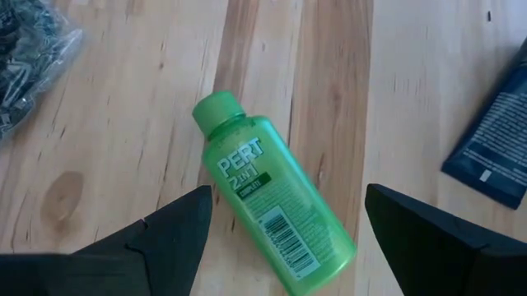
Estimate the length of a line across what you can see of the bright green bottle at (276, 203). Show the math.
True size ≈ 9.4 cm
Opposite edges: (205, 98), (329, 280)
Size in pixels = √((329 − 205)² + (280 − 98)²) = 220 px
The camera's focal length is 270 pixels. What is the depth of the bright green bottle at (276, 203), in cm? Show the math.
Depth = focal length × true size / size in pixels = 270 × 9.4 / 220 = 11.5 cm
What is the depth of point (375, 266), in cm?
13.5
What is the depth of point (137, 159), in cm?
13.6
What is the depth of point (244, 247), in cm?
13.3
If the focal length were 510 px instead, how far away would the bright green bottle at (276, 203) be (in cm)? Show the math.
Depth = focal length × true size / size in pixels = 510 × 9.4 / 220 = 21.8 cm
